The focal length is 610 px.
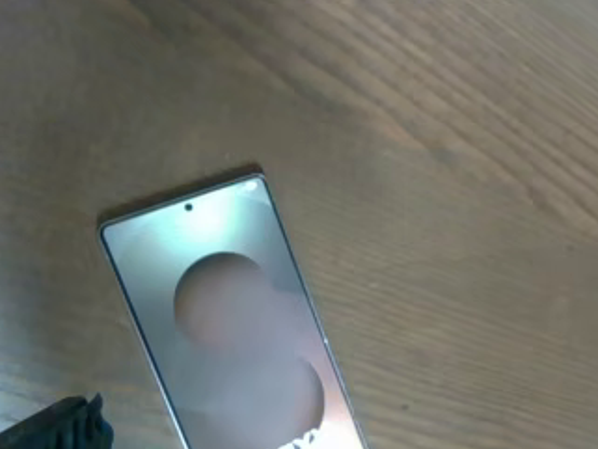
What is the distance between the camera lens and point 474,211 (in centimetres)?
36.1

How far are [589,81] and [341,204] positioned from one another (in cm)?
22.7

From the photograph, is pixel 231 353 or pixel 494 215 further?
pixel 494 215

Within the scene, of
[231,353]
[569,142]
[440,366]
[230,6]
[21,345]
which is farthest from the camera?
[569,142]

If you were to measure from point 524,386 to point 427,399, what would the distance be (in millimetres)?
74

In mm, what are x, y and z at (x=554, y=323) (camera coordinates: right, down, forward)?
(168, 66, 378)

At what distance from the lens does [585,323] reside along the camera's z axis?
0.39 m

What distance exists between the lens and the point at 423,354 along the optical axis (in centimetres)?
33.8

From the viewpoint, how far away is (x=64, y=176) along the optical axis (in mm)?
279

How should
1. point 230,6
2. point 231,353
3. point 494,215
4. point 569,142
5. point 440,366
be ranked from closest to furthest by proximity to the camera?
point 231,353
point 230,6
point 440,366
point 494,215
point 569,142

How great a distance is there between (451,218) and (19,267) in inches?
8.65

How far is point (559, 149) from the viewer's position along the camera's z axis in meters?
0.39

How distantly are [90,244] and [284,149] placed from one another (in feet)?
0.33

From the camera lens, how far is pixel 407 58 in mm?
352

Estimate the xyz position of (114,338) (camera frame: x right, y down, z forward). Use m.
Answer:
(-0.077, 0.049, 0.280)

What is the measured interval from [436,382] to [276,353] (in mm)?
102

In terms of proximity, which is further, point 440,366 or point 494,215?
point 494,215

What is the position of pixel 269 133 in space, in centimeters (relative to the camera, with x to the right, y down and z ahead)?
(-1.4, -4.6, 31.5)

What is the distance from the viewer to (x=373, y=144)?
33.8 centimetres

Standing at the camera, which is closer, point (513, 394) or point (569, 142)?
point (513, 394)

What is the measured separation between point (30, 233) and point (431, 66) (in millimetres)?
228

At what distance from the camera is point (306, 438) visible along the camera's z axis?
299mm

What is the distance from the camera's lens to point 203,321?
0.29m
